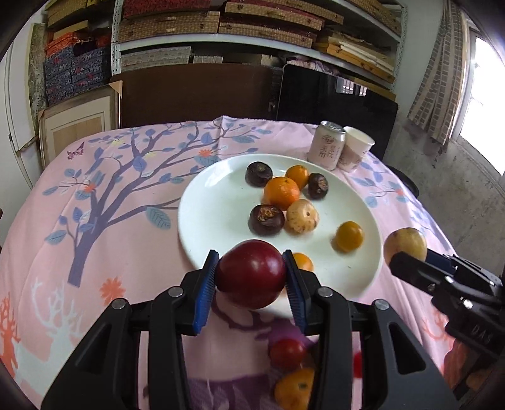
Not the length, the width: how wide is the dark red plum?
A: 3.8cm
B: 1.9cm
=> A
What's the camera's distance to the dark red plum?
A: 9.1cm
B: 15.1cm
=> A
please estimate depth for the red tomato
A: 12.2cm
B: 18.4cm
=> A
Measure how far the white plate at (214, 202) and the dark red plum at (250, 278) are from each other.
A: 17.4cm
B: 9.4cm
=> A
